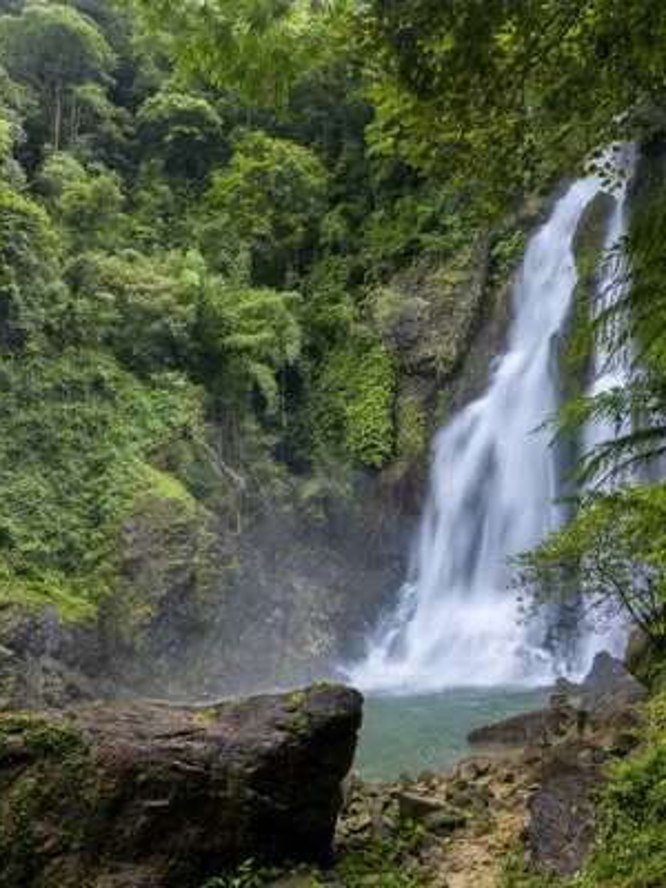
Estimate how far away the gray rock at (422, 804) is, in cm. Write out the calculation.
Edges: (396, 798), (447, 807)
Physical size ≈ 39.2 cm
Size in pixels = √((447 - 396)² + (807 - 798)²) = 52 px
Focal length ≈ 690 px
Depth = focal length · physical size / size in pixels = 690 · 39.2 / 52 = 520.2 cm
